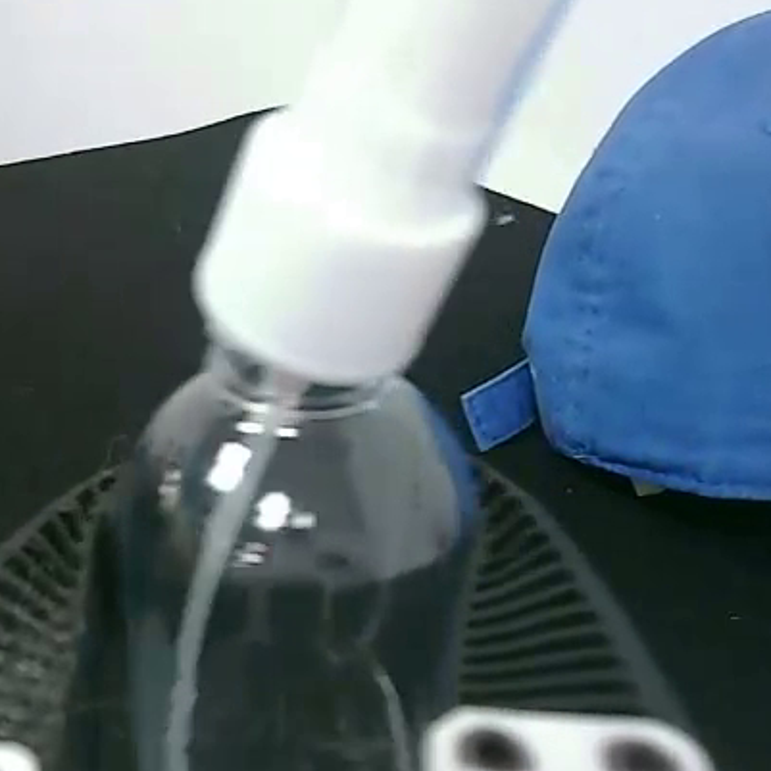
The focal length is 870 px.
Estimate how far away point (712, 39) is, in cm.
23.4
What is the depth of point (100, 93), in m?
0.690
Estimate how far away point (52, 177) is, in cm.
37.4
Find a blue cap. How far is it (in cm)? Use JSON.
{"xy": [733, 304], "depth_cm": 20.8}
